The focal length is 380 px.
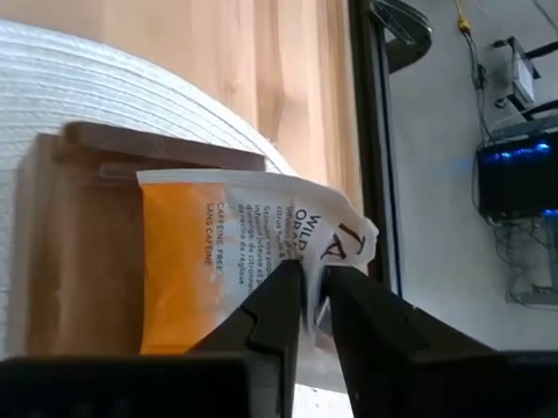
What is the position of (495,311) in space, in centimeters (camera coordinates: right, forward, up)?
(128.0, 220.5, -60.7)

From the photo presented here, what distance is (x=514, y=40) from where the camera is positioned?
9.110 feet

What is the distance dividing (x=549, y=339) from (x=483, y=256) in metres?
1.164

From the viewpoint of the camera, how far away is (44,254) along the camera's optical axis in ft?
0.383

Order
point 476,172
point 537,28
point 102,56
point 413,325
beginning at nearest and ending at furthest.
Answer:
point 413,325, point 102,56, point 476,172, point 537,28

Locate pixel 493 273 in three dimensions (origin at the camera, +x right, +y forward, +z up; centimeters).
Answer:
(128.7, 224.4, -38.7)

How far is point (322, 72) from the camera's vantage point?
271 millimetres

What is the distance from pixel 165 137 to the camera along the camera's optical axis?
11.7 centimetres

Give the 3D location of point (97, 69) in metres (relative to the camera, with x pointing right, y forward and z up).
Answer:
(-0.081, 0.169, 0.062)

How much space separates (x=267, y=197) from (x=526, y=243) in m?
2.773

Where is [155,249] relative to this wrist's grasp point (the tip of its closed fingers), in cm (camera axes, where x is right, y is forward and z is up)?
(-5.0, 0.8, 0.7)

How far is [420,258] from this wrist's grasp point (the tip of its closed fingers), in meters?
1.799

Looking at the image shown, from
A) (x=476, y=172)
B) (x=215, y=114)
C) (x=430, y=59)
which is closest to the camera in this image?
(x=215, y=114)

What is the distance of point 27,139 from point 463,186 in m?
2.304

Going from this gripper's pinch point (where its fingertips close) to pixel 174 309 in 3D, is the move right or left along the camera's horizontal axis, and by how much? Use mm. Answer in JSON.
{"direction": "left", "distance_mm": 43}

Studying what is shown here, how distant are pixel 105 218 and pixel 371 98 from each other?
21.3 centimetres

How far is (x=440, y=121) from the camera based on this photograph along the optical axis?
2.081 metres

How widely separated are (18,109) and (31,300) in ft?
0.240

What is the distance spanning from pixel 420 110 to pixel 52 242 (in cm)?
208.3

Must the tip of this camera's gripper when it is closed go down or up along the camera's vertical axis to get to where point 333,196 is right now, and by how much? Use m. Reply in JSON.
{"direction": "up", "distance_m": 0.023}

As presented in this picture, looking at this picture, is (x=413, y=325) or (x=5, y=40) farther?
(x=5, y=40)

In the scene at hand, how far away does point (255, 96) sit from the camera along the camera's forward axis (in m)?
0.228

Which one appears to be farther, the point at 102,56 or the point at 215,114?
the point at 215,114

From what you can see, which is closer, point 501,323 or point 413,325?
point 413,325

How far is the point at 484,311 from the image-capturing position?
2.107 meters

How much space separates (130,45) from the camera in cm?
18.1

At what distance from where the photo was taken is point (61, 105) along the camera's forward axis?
158mm
